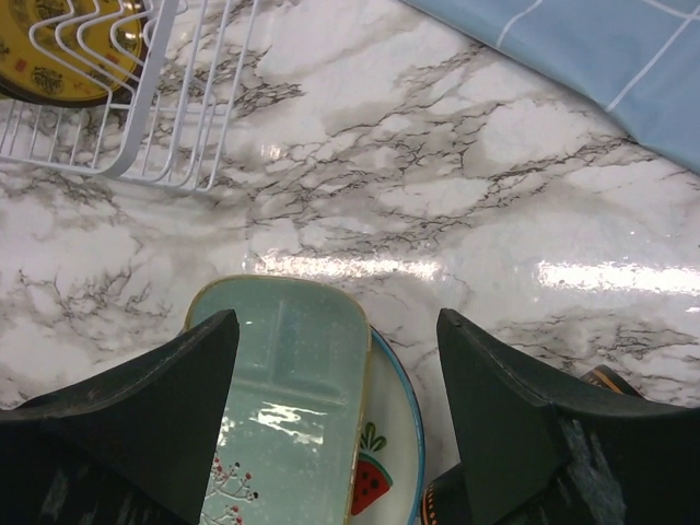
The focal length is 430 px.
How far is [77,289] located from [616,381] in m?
0.429

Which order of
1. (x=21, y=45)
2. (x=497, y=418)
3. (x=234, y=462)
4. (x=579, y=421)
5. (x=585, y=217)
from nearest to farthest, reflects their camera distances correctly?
(x=579, y=421) < (x=497, y=418) < (x=585, y=217) < (x=234, y=462) < (x=21, y=45)

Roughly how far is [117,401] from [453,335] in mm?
86

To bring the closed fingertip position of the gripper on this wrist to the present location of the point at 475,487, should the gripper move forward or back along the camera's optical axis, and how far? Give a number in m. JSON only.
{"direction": "back", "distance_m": 0.045}

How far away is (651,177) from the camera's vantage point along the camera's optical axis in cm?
25.0

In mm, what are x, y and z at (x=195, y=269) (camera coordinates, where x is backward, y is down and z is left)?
(-353, 4, 130)

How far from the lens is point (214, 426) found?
0.123m

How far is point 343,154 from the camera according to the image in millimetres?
320

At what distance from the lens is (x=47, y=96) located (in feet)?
1.156

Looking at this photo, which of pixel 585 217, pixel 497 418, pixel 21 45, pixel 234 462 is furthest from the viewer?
pixel 21 45

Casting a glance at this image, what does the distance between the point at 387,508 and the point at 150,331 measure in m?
0.236

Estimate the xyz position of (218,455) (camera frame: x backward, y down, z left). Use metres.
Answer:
(-0.289, 0.129, 0.091)

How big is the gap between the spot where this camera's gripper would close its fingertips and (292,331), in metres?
0.142

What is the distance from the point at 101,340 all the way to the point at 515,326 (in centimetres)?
34.6

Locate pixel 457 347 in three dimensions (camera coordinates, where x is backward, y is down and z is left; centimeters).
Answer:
(-11.8, 2.3, -2.9)

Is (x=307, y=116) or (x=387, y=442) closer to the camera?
(x=387, y=442)

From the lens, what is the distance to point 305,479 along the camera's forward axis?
267mm

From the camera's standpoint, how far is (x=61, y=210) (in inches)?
16.42

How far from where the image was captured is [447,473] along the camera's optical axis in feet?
0.721

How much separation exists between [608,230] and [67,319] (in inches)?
17.68

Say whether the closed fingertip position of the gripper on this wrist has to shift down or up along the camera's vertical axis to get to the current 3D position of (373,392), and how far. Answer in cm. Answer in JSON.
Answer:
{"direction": "down", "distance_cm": 6.1}

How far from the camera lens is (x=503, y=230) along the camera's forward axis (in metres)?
0.275

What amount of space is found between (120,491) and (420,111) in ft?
0.944

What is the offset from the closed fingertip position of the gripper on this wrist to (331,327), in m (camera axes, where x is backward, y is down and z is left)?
(-0.117, 0.019, 0.007)

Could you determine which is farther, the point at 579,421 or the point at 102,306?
the point at 102,306

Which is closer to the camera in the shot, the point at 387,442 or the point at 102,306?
the point at 387,442

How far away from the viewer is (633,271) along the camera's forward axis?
0.247 m
